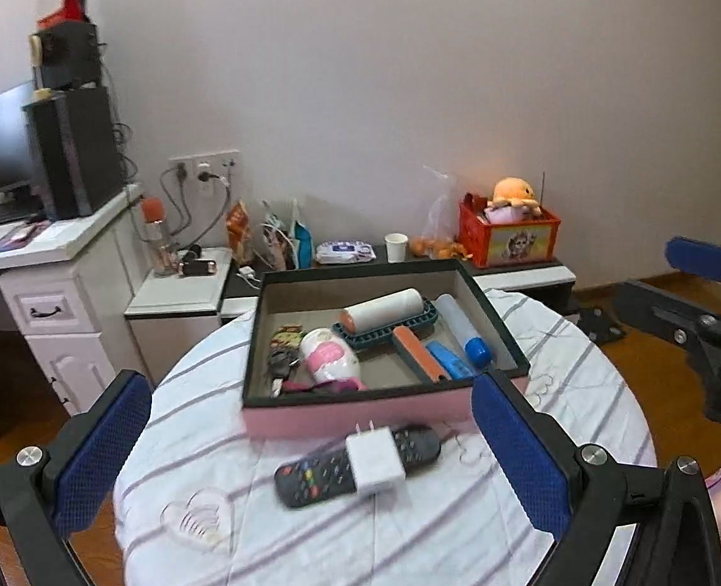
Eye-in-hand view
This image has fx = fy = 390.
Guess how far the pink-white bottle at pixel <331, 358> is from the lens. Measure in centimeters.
39.2
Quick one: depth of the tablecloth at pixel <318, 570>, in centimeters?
23.9
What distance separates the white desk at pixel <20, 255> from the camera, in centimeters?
68.0
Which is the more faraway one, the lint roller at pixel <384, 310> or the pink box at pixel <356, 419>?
lint roller
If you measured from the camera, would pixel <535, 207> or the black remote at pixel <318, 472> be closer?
black remote at pixel <318, 472>
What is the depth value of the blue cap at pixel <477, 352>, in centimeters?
42.3
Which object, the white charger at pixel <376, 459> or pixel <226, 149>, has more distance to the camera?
pixel <226, 149>
